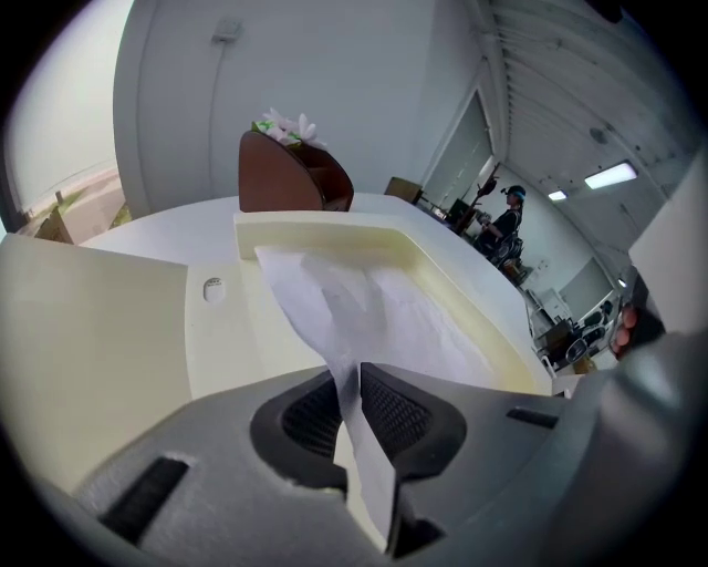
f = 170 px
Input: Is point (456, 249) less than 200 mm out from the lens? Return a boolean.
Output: False
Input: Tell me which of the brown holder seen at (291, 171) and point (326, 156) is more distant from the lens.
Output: Of the pair the brown holder seen at (291, 171) and point (326, 156), the one farther out is point (326, 156).
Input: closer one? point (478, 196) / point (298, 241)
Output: Checking point (478, 196) against point (298, 241), the one with less depth is point (298, 241).
